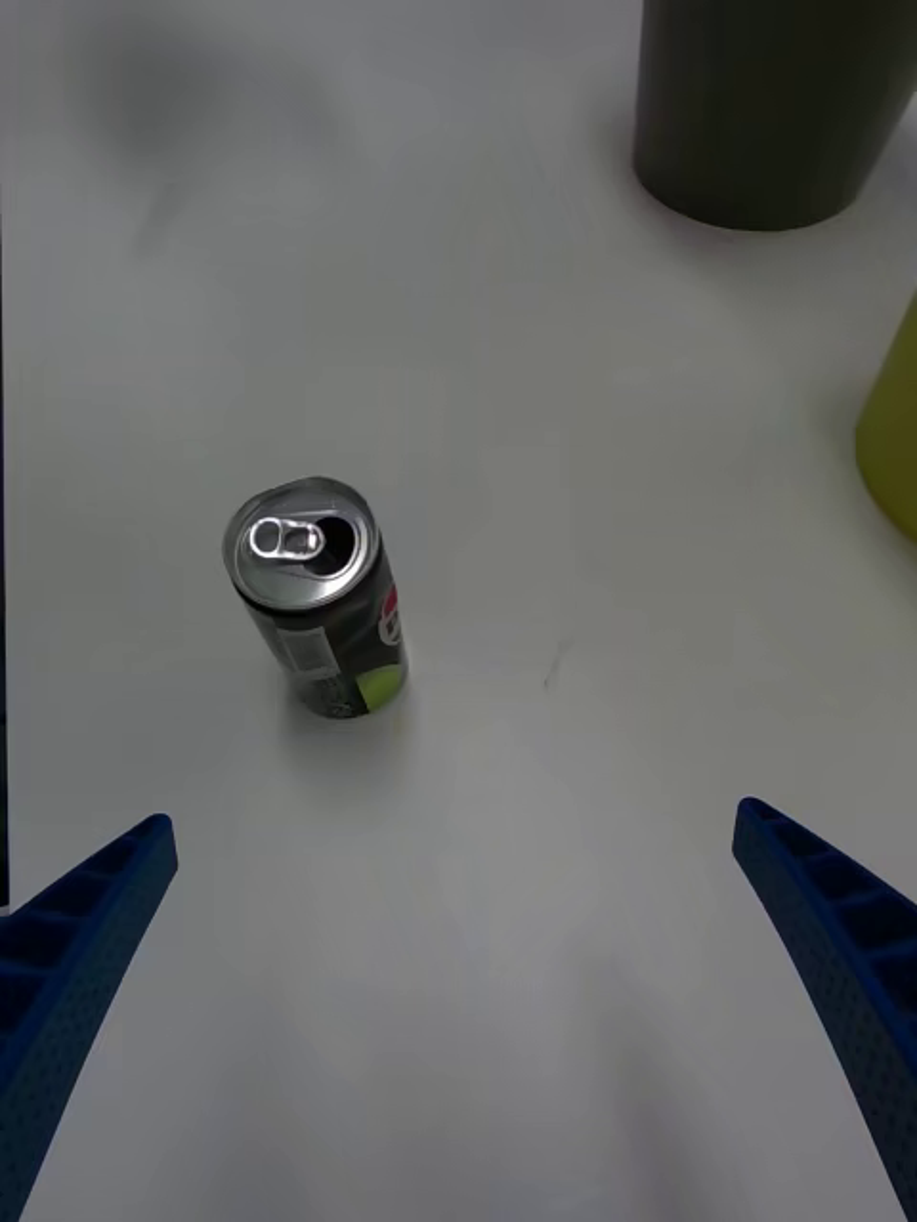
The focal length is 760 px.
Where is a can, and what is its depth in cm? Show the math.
Location: (323, 608)
Endpoints: (258, 628), (391, 569)
Apparent span = √((391 - 258)² + (628 - 569)²) = 145 px
True span ≈ 4.9 cm
Depth = focal length · true span / apparent span = 760 · 4.9 / 145 = 25.7 cm
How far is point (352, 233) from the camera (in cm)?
48.3
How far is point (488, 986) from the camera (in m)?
0.274
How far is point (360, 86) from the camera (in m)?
0.569
